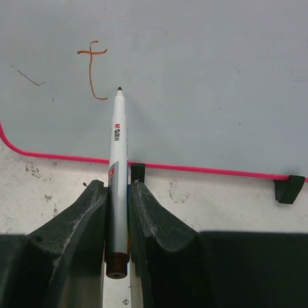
[request] Can you estimate how wide the clip feet at column 289, row 187 actually is? I need it in metres.
[reply] 0.023 m
[request] From the camera's point of view, is the white marker at column 116, row 137 or the clip feet at column 289, row 187 farther away?
[reply] the clip feet
